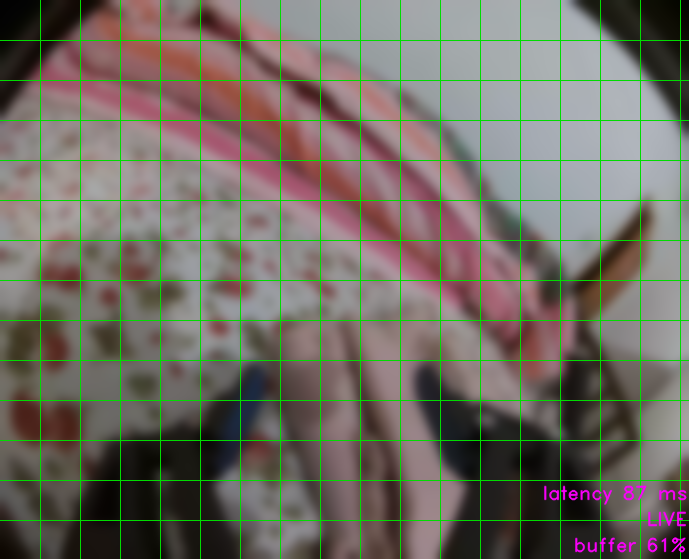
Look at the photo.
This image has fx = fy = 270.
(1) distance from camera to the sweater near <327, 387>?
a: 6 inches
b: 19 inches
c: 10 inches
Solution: a
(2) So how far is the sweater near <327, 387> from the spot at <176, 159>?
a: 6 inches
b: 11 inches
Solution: b
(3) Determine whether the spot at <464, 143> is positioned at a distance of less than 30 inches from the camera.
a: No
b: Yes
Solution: b
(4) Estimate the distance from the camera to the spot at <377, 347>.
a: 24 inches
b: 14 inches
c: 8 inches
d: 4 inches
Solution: c
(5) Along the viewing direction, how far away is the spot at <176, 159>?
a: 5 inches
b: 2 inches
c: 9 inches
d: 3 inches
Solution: c
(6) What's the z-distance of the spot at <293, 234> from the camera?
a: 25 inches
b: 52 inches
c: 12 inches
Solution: c
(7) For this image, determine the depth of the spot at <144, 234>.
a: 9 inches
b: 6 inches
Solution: b
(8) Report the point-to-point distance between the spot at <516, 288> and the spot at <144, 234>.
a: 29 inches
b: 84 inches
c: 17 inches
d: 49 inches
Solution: a
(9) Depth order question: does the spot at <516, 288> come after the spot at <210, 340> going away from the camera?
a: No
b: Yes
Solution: b
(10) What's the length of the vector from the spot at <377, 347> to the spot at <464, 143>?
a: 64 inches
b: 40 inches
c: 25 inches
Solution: c
